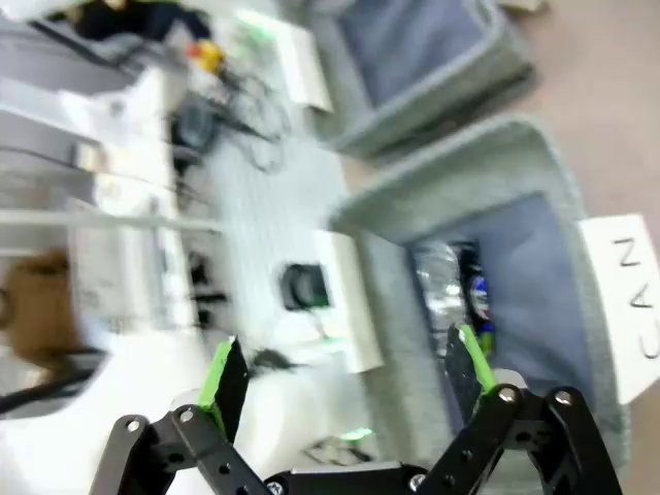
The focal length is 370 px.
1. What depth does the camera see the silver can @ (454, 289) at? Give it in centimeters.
32.5 centimeters.
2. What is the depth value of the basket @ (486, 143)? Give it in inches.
10.8 inches.
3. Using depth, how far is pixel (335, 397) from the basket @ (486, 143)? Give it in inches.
14.3 inches.
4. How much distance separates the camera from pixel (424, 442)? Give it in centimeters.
35.2 centimeters.
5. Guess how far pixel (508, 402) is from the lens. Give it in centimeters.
9.1 centimeters.
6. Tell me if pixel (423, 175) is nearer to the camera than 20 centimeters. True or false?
False.
